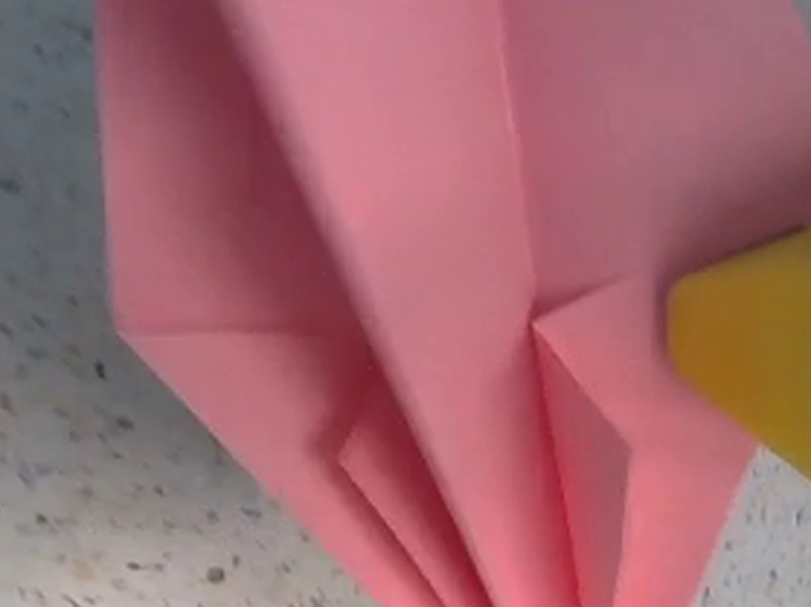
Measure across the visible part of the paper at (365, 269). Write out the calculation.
Real span ≈ 9.7 cm
Endpoints: (111, 289), (761, 240)
Span in pixels = √((761 − 111)² + (289 − 240)²) = 652 px
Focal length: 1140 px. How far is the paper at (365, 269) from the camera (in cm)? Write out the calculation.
Depth = focal length × real span ÷ span in pixels = 1140 × 9.7 ÷ 652 = 17.0 cm
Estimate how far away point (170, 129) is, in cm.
16.2
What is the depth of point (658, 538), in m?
0.184
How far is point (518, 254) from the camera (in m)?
0.173
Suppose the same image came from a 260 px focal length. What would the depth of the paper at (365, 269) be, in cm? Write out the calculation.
Depth = focal length × real span ÷ span in pixels = 260 × 9.7 ÷ 652 = 3.9 cm
